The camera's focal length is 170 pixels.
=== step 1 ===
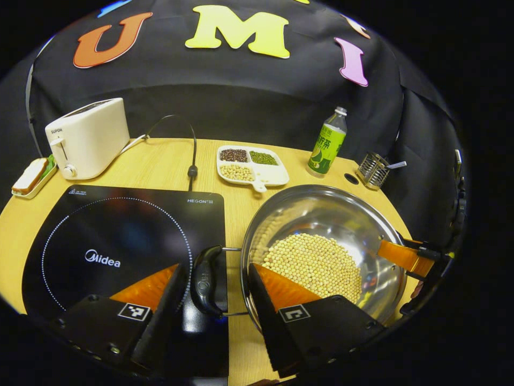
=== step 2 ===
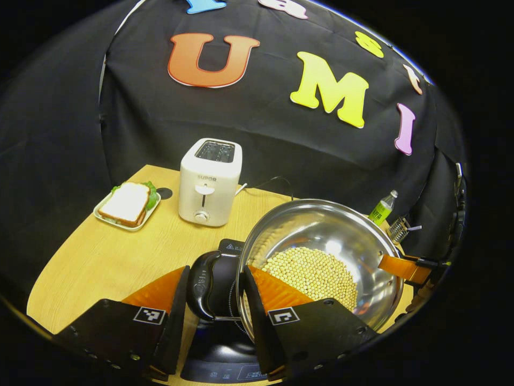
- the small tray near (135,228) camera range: 25 centimeters.
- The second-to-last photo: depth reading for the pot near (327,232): 23 centimeters.
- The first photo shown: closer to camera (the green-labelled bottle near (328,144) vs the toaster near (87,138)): The toaster.
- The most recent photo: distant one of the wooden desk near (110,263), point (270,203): Point (270,203).
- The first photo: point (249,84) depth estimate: 42 centimeters.
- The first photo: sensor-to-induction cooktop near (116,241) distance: 13 centimeters.
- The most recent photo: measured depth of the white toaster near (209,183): 29 centimeters.
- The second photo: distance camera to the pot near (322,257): 23 centimeters.
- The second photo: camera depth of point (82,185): 41 centimeters.
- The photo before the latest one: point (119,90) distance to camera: 30 centimeters.
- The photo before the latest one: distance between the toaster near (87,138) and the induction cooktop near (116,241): 23 centimeters.
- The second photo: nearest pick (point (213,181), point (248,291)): Point (248,291).
